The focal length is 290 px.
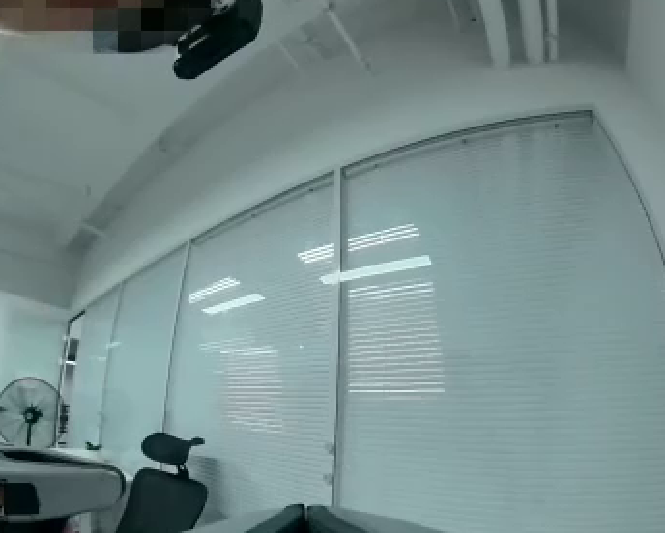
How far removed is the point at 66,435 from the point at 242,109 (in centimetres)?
396.5

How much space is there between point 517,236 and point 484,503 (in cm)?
85.0

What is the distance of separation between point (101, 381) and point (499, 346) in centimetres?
300.0

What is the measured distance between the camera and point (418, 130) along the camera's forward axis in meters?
1.343

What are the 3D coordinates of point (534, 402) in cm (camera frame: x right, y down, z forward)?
(59.3, 34.4, 69.4)

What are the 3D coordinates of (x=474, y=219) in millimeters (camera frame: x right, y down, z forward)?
(506, -188, 1054)

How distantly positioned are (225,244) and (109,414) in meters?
1.758

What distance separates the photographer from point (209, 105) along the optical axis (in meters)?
2.320

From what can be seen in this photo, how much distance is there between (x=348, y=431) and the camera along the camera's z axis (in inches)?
35.18

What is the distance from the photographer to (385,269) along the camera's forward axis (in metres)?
1.128

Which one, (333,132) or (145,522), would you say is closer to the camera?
(145,522)

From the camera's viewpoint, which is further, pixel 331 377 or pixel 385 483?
pixel 331 377

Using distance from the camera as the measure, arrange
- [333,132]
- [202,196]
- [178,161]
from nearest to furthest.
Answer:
[333,132] → [202,196] → [178,161]

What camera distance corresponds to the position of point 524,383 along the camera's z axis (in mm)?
732

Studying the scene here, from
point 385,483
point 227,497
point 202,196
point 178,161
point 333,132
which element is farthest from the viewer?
point 178,161

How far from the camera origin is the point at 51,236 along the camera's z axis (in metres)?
3.291

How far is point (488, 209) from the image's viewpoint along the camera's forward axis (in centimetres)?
104.6

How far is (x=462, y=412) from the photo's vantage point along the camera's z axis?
2.524 feet

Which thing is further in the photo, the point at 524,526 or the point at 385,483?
the point at 385,483

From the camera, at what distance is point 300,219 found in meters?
1.480

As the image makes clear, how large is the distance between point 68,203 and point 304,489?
4.016m

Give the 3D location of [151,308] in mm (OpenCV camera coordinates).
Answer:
(-1336, 241, 1938)

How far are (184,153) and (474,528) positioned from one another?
3314 mm
